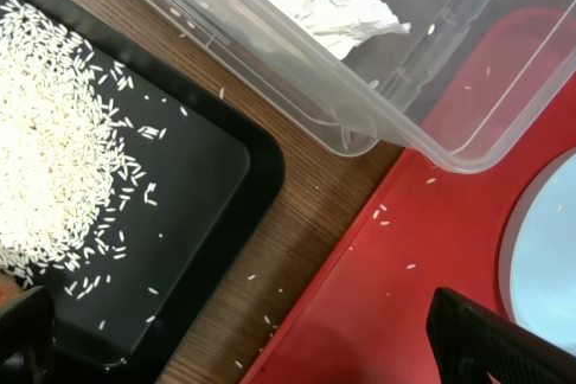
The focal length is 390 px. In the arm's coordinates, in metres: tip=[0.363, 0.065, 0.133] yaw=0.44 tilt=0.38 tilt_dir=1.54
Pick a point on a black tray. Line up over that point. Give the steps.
Black tray: pixel (213, 164)
Where the gripper would land: (201, 199)
Gap right in the image ≈ 0.008 m
Gap up in the image ≈ 0.021 m
Image right, in the arm's axes = (cos(yaw), sin(yaw)) = (cos(0.44), sin(0.44)) = (0.905, 0.426)
Image up, in the arm's axes = (-sin(yaw), cos(yaw)) = (-0.426, 0.905)
Move = gap right · image right + gap up · image up = 0.008 · (0.905, 0.426) + 0.021 · (-0.426, 0.905) = (-0.002, 0.022) m
Target = tip + move = (0.363, 0.065) + (-0.002, 0.022) = (0.361, 0.087) m
Distance to move = √((-0.002)² + 0.022²) = 0.022 m
Lined up already (within 0.02 m)? 0.022 ≥ 0.02, so no
